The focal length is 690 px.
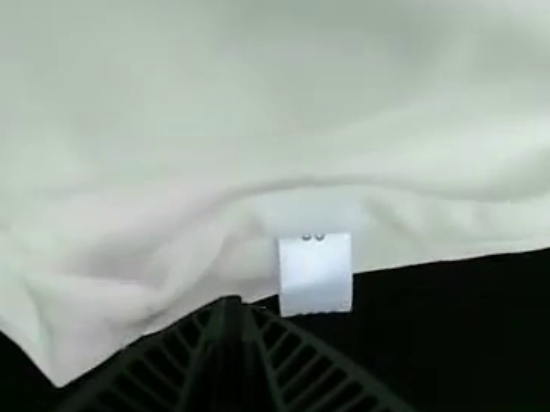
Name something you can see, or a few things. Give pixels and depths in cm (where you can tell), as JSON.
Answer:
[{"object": "white shirt", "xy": [286, 51], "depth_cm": 14.6}, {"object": "small white label", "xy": [315, 273]}]

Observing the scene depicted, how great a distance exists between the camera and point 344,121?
0.157 metres

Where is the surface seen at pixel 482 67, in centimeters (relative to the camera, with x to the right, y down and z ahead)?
(4.6, -3.1, 15.3)

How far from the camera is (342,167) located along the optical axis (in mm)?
162

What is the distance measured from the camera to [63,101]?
0.475 feet

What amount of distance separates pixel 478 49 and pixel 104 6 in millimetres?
78

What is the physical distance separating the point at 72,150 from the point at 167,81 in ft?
0.084

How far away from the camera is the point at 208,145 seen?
0.155m

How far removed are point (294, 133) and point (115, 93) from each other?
0.130 ft

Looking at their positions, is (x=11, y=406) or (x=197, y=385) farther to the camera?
(x=11, y=406)

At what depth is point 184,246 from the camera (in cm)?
16.4

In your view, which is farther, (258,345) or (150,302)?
(150,302)

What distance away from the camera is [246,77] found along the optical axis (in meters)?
0.148

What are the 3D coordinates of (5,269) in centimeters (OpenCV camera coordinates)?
(-6.0, 1.4, 15.8)

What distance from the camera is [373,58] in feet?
0.489

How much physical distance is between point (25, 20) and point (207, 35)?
0.034 metres

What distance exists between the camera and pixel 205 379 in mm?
109
